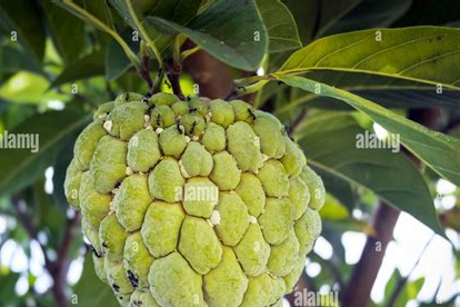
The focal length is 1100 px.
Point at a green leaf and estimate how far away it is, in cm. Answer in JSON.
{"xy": [366, 164], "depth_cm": 46.3}
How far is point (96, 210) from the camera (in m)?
0.372
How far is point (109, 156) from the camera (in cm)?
36.9
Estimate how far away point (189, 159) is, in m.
0.363
